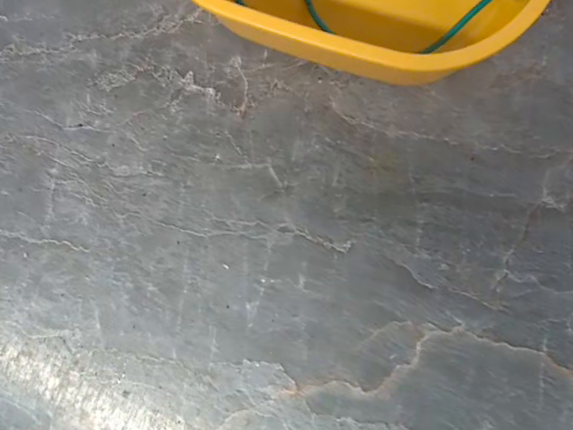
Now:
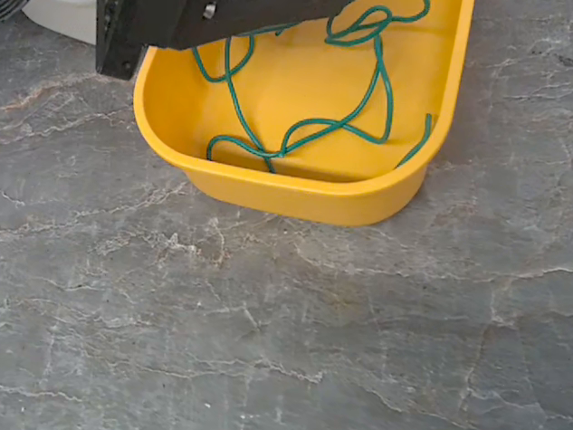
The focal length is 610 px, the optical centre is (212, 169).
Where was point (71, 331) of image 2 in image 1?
[73, 176]
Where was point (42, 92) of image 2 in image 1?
out of view
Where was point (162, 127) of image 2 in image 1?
out of view
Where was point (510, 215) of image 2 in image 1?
out of view
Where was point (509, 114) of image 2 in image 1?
out of view
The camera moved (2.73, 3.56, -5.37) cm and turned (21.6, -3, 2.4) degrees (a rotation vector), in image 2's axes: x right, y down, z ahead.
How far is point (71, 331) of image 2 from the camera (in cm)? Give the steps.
Same point in image 1: (73, 176)
Lens distortion: small, but non-square pixels can throw off triangulation
Depth ~ 34.9 cm
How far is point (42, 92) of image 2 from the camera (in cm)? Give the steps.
Same point in image 1: out of view, so can't triangulate
Depth ~ 44.1 cm
